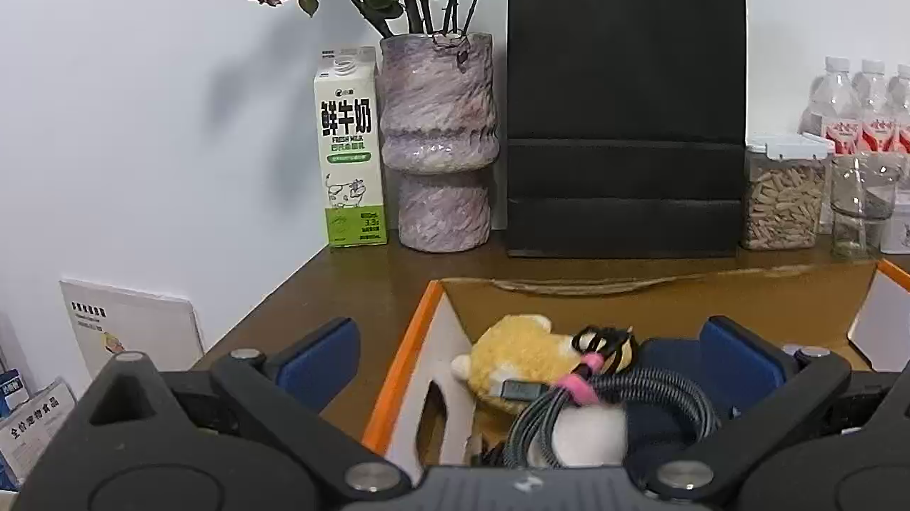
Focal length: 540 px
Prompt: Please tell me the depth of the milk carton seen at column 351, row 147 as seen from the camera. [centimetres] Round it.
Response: 59 cm.

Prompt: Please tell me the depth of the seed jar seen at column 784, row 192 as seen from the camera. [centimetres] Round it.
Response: 55 cm.

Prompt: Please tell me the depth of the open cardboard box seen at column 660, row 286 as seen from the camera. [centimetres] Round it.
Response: 34 cm.

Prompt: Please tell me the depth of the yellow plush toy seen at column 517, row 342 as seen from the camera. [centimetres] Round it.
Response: 29 cm.

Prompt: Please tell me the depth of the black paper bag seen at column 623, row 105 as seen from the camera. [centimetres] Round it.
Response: 55 cm.

